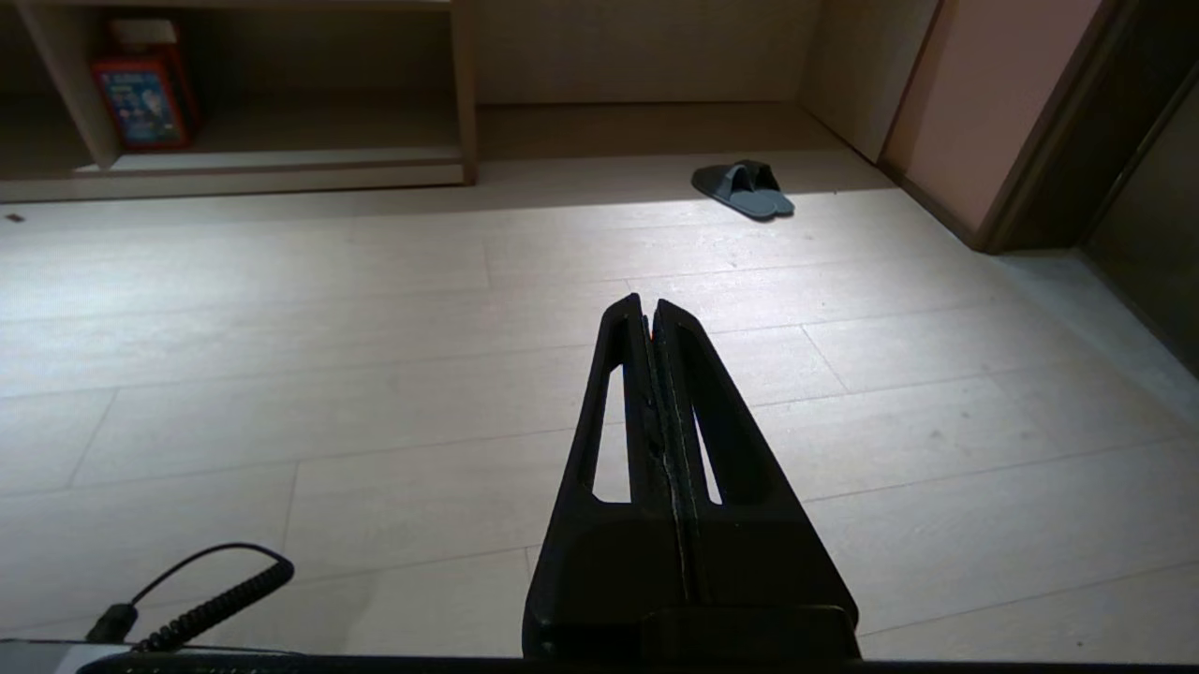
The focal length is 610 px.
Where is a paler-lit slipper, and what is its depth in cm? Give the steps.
Location: (722, 181)
Endpoints: (701, 168), (776, 207)
Apparent span = √((776 - 701)² + (207 - 168)²) = 85 px
True span ≈ 23.4 cm
Depth = focal length × true span / apparent span = 610 × 23.4 / 85 = 167.9 cm
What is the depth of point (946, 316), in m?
1.259
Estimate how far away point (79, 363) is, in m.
0.992
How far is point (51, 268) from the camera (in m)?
1.176
